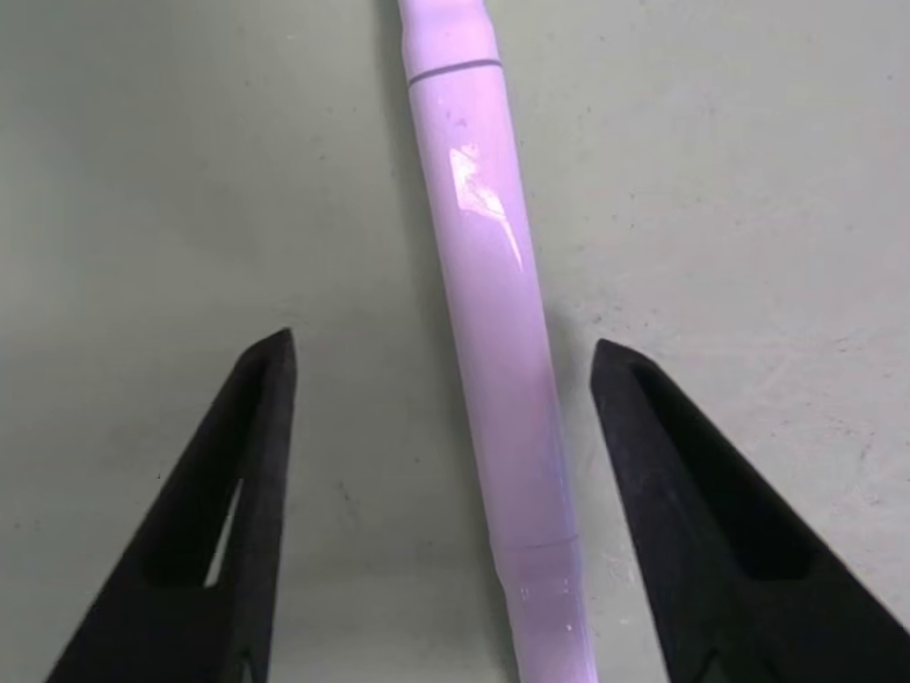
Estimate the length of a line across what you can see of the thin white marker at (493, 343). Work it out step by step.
Physical size ~ 1.6 cm
Edges: (456, 350), (546, 334)
Apparent size = sqrt((546 - 456)**2 + (350 - 334)**2) = 91 px
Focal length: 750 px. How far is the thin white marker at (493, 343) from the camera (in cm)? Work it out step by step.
Depth = focal length * physical size / apparent size = 750 * 1.6 / 91 = 13.2 cm
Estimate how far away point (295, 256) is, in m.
0.139
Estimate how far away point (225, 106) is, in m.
0.136
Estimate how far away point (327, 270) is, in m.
0.139
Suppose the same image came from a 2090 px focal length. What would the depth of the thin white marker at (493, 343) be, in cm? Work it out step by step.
Depth = focal length * physical size / apparent size = 2090 * 1.6 / 91 = 36.7 cm
